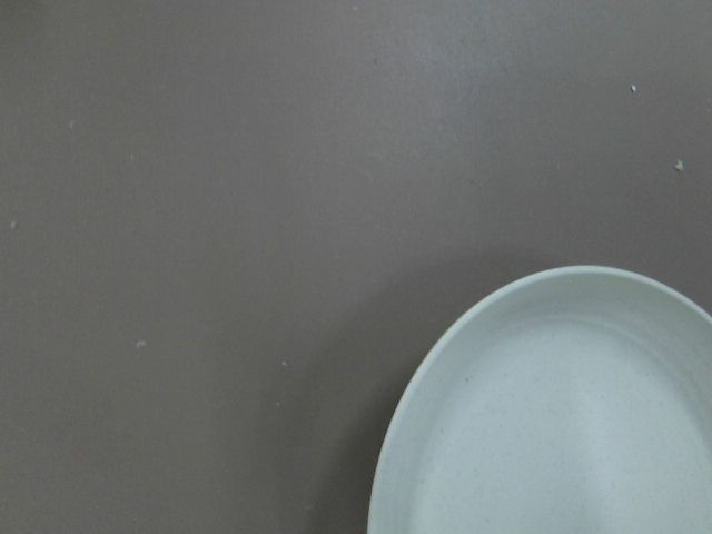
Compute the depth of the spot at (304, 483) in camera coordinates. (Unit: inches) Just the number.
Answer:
7.8
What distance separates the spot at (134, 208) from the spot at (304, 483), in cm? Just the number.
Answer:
12.4
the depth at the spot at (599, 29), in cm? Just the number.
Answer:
29.0
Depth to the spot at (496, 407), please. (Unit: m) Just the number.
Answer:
0.218
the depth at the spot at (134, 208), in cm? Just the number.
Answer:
20.0
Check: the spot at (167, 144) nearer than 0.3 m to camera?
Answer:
yes
